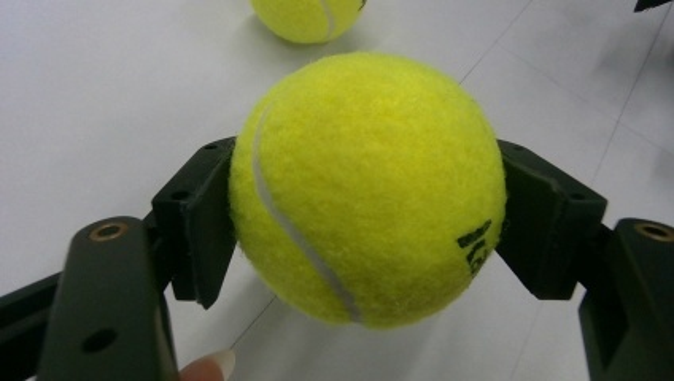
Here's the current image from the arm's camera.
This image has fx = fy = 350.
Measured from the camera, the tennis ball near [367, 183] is 5.3 cm away.
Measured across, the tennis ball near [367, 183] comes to 5.3 cm.
